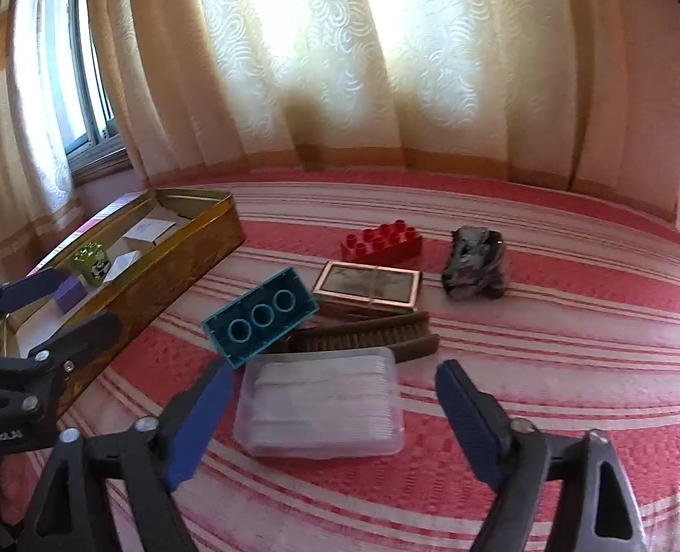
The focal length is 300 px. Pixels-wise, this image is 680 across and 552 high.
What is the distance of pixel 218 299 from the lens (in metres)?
0.234

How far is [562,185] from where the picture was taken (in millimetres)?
338

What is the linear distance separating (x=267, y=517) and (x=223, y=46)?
51.2 centimetres

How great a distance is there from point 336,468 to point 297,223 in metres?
0.253

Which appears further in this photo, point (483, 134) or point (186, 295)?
point (483, 134)

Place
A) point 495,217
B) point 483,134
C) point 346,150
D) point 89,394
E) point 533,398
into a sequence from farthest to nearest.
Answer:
point 346,150, point 483,134, point 495,217, point 89,394, point 533,398

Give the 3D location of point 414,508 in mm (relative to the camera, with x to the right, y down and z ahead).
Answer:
(35, 106, 103)

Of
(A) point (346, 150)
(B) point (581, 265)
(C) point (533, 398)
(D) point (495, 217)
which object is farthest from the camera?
(A) point (346, 150)

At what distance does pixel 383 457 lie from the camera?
0.126 m

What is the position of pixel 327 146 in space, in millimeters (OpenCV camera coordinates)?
(-19, -197, 427)

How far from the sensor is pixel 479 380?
153mm

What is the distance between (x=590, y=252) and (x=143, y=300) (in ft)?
1.397

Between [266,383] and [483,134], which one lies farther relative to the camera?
[483,134]

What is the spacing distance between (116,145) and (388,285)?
889 mm

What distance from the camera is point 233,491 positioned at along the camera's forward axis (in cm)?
11.4

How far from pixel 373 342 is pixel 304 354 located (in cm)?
4.2

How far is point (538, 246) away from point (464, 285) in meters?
0.125

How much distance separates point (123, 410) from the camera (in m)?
0.149

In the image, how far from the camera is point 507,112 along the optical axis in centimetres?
31.3

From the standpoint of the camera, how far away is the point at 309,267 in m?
0.256

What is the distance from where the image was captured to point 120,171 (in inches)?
24.07

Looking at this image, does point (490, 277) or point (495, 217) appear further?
point (495, 217)

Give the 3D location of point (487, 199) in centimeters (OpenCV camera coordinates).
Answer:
(18.2, -9.5, 33.0)
